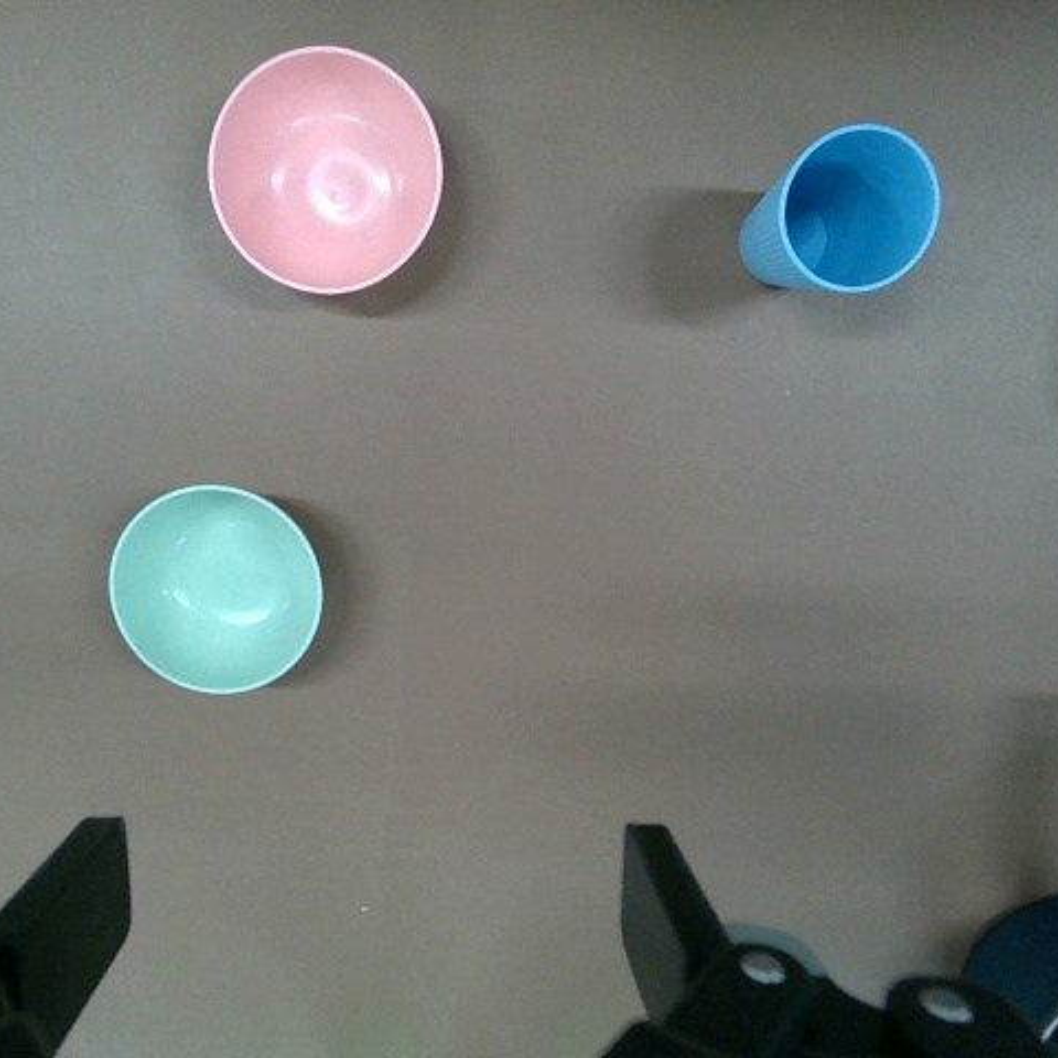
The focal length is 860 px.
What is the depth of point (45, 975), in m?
0.119
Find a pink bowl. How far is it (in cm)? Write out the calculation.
Position in the image: (325, 148)
Edge pixels: (239, 84), (409, 254)
Apparent size = √((409 - 239)² + (254 - 84)²) = 240 px
Real size ≈ 13.5 cm
Distance from the camera = focal length × real size / apparent size = 860 × 13.5 / 240 = 48.4 cm
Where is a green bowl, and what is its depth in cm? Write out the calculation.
Position in the image: (217, 574)
Edge pixels: (111, 589), (320, 589)
Apparent size = 320 - 111 = 209 px
Real size ≈ 13.2 cm
Distance from the camera = focal length × real size / apparent size = 860 × 13.2 / 209 = 54.3 cm
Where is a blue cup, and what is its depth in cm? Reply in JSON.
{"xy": [847, 221], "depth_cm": 51.6}
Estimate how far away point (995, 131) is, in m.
0.530
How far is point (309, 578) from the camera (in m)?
0.563
